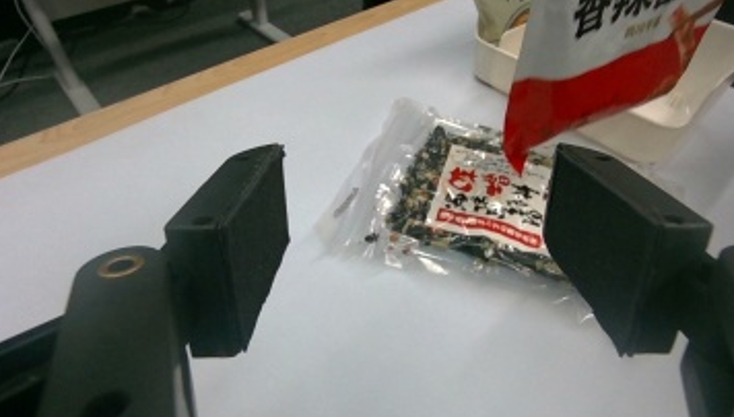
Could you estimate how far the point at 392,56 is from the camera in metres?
0.525

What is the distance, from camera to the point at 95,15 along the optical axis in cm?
187.0

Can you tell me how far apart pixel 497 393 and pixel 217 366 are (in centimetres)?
16.6

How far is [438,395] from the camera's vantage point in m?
0.260

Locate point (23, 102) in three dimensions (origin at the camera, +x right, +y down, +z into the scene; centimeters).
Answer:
(-116.6, -36.3, 156.5)

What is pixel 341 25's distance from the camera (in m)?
0.618

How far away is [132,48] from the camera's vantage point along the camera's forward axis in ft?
5.981

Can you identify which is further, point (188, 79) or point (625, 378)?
point (188, 79)

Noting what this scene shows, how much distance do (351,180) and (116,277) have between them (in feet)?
1.017

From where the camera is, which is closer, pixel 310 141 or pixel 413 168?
pixel 413 168

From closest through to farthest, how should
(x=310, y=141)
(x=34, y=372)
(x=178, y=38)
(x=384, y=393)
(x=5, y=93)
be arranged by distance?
(x=34, y=372), (x=384, y=393), (x=310, y=141), (x=5, y=93), (x=178, y=38)

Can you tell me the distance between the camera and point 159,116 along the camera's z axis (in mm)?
434

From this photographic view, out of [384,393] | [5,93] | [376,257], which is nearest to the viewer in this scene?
[384,393]

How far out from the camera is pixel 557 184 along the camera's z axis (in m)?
0.103

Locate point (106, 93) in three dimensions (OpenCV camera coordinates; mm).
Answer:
(-911, -402, 1597)

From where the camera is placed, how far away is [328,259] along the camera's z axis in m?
0.325

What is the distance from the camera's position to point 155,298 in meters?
0.067

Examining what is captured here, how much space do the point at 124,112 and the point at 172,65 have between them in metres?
1.445

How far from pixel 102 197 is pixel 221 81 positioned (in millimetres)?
191

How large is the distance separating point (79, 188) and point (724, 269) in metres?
0.416

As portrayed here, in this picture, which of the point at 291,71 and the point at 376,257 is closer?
the point at 376,257

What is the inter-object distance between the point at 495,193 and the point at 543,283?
84 mm

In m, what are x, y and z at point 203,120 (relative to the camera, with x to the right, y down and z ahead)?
(-0.155, -0.084, 0.432)
